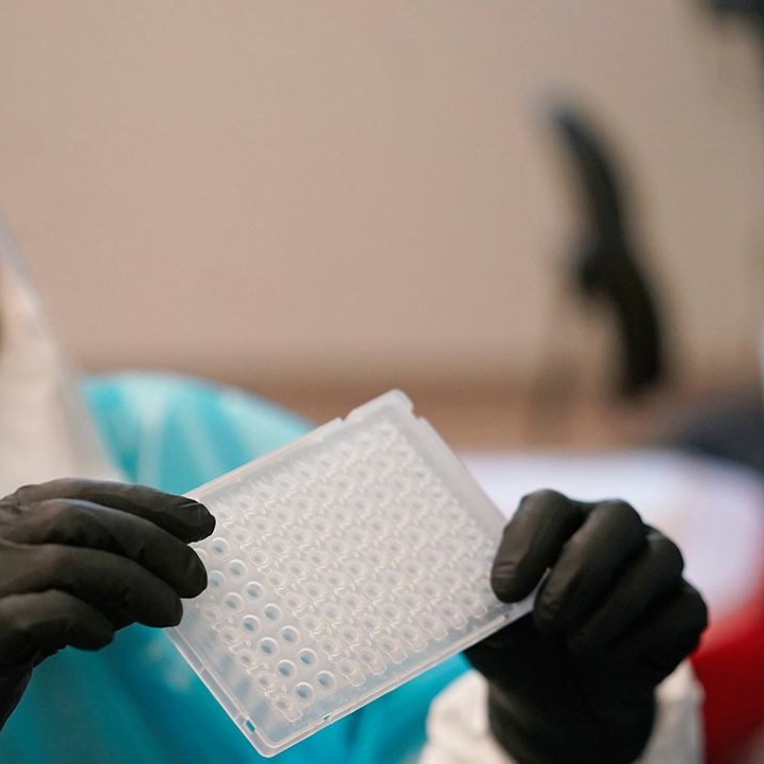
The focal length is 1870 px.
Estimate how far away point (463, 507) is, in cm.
67.5
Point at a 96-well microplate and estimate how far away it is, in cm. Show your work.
Location: (340, 573)
Endpoints: (218, 700), (451, 454)
Span in the image = √((451 - 218)² + (700 - 454)²) = 339 px
Actual span ≈ 11.8 cm
Distance from the camera = focal length × actual span / span in the image = 1870 × 11.8 / 339 = 65.1 cm
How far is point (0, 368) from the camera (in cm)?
79.1
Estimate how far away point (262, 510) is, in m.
0.650
